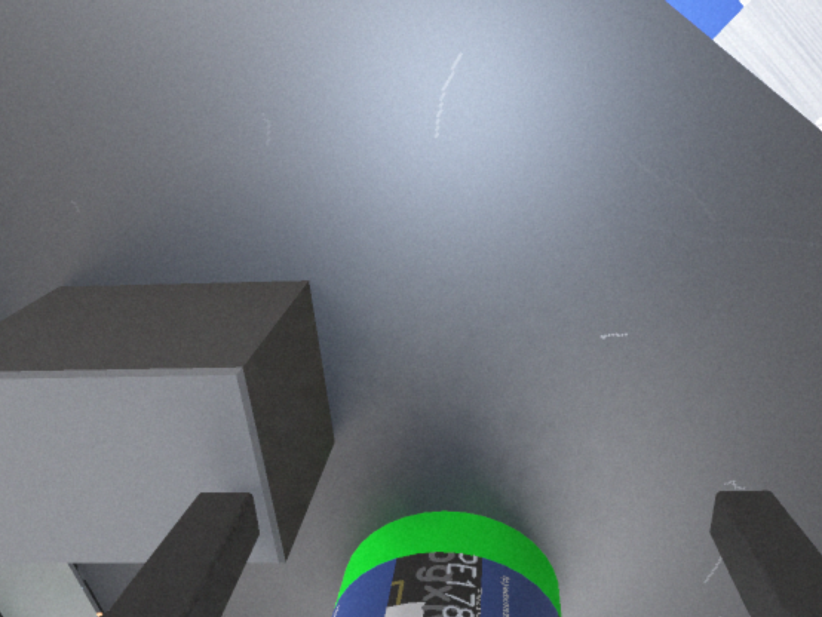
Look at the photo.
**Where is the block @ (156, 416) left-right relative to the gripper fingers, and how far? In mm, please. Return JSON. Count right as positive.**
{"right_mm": -55}

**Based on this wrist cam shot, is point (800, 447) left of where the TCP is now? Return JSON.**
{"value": false}

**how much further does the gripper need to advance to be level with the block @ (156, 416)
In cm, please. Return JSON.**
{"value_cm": 0.6}

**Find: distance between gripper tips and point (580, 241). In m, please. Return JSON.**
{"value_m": 0.061}

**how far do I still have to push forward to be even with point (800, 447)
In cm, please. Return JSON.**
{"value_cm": 4.6}

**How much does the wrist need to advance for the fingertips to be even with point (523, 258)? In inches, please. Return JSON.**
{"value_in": 1.8}

